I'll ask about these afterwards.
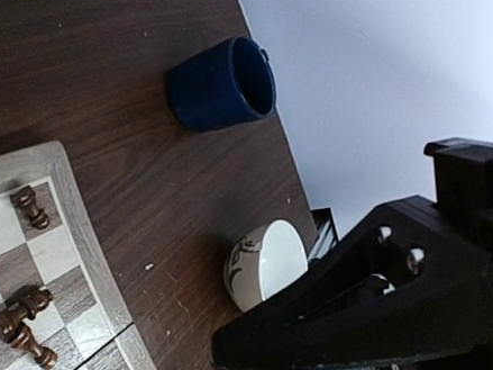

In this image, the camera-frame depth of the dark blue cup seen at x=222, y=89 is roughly 34.8 centimeters.
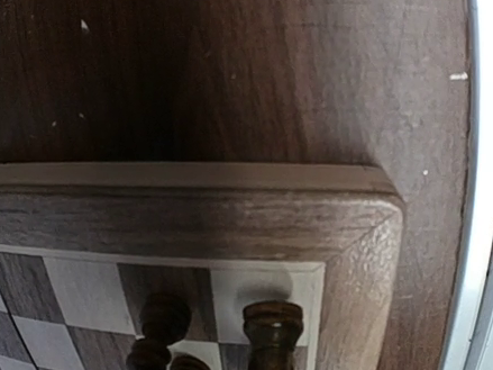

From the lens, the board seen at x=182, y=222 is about 10.2 centimeters away.
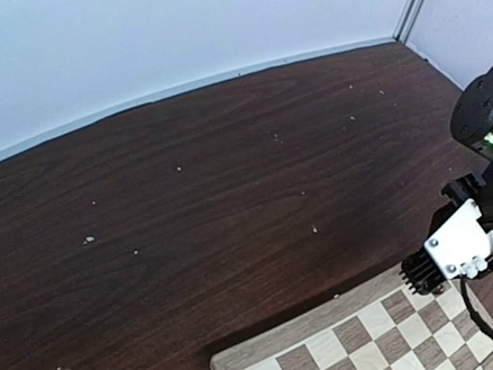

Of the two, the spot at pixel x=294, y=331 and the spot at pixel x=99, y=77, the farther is the spot at pixel x=99, y=77.
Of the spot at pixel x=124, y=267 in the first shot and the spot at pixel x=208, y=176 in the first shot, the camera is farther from the spot at pixel x=208, y=176 in the first shot.
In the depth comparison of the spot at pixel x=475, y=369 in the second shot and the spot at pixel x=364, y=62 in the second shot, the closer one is the spot at pixel x=364, y=62 in the second shot.
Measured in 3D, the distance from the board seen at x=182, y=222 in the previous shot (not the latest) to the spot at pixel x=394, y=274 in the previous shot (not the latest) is 6.2 centimeters.
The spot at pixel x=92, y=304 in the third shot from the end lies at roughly 23.8 centimeters from the camera.
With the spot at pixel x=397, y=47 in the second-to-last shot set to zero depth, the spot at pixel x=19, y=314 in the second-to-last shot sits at 2.7 centimeters.
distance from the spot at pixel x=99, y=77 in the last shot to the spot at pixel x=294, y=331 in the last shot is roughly 41.0 centimeters
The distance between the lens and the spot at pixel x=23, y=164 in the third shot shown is 43.6 centimeters.
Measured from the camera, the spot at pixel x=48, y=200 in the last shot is 40.8 centimeters away.
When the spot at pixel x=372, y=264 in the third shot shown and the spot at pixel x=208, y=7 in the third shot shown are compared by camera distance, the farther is the spot at pixel x=208, y=7 in the third shot shown.
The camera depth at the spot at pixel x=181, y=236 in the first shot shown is 36.7 centimeters.
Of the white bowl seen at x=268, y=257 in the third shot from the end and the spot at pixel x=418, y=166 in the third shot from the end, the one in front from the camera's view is the white bowl seen at x=268, y=257 in the third shot from the end.
